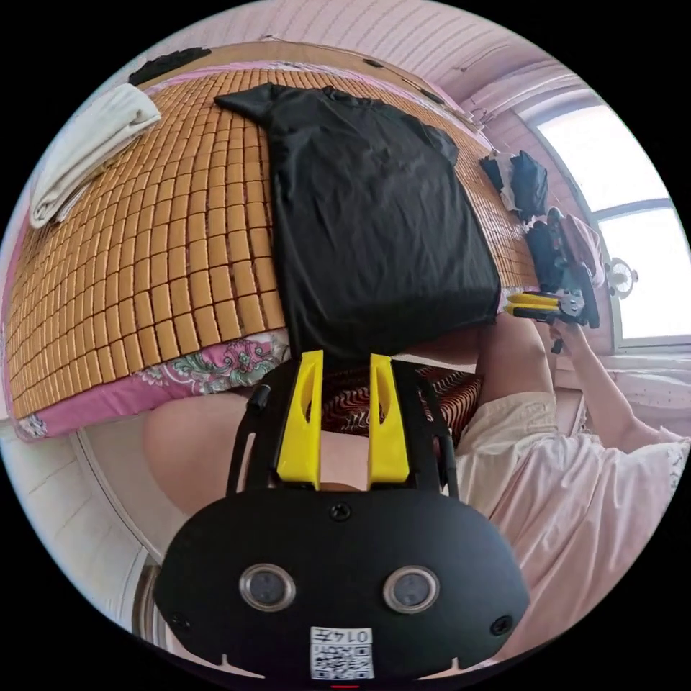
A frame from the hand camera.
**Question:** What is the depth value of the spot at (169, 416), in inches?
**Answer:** 6.6 inches.

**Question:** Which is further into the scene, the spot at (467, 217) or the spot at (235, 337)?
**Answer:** The spot at (467, 217).

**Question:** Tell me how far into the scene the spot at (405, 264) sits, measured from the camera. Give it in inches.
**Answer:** 11.3 inches.

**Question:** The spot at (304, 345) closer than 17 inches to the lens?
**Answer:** Yes.

